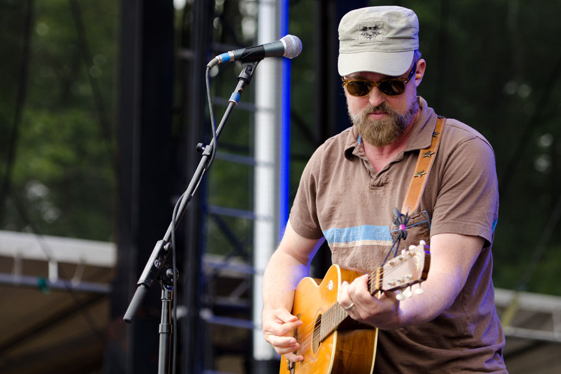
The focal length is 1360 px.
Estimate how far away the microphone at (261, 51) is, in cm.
478.9
